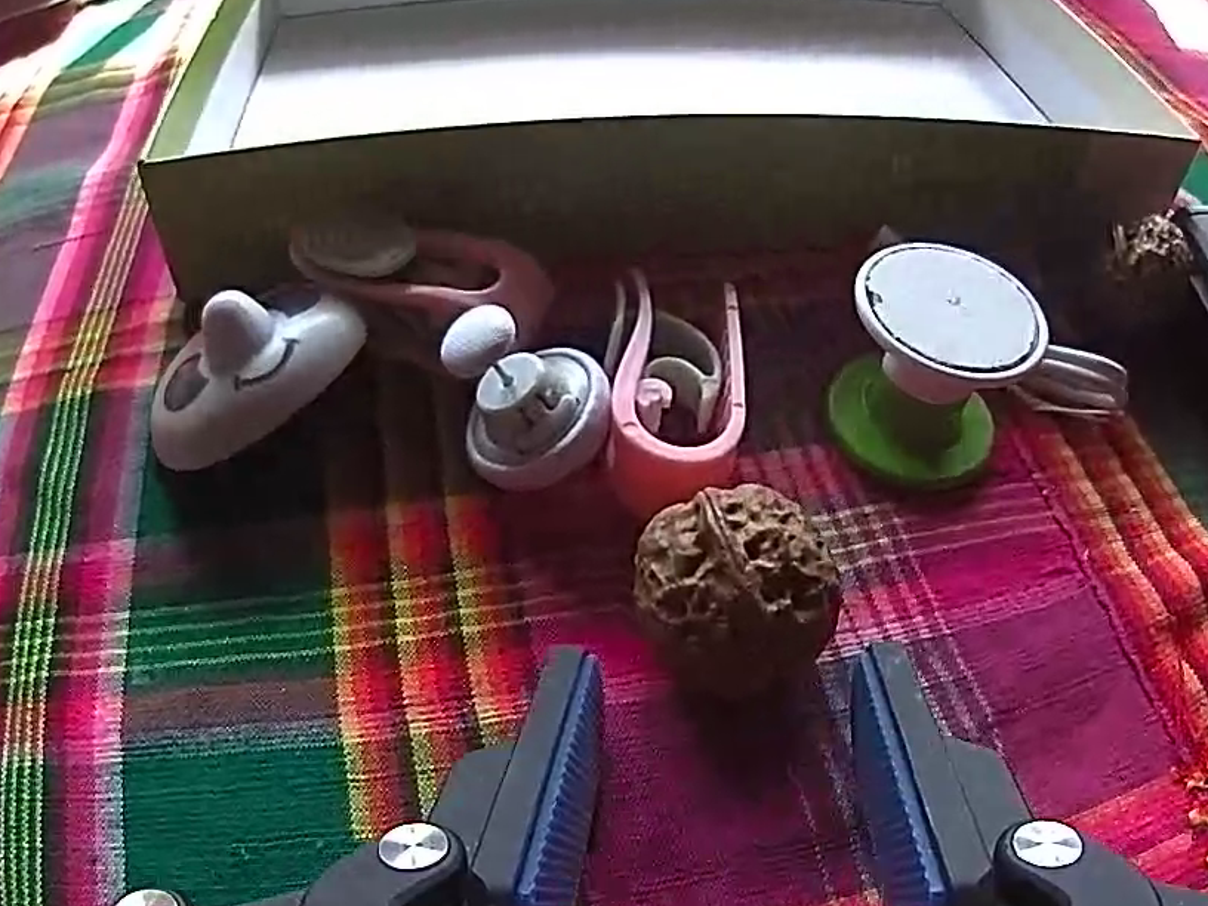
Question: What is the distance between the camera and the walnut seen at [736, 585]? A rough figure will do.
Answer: around 12 cm

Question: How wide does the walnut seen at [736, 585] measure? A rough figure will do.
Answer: around 3 cm

